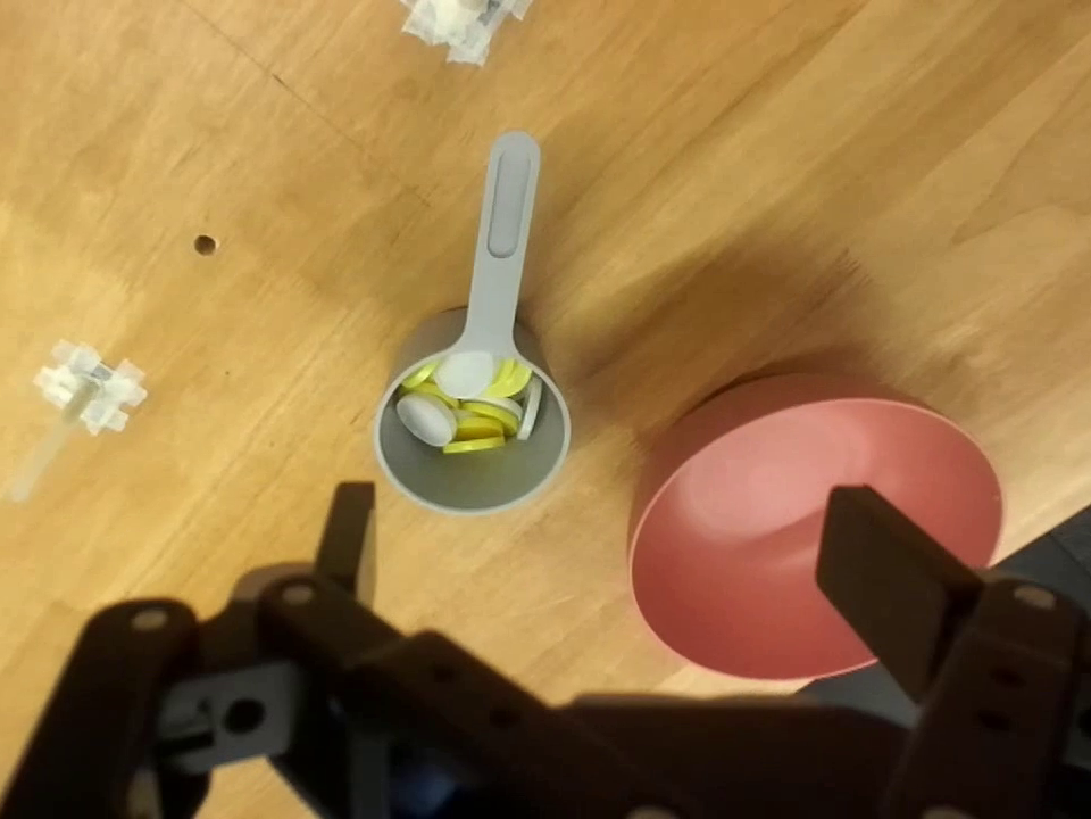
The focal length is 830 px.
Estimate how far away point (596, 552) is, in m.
0.472
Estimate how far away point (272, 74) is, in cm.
34.1
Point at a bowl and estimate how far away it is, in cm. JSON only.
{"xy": [754, 569], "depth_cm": 46.1}
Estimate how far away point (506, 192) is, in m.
0.312
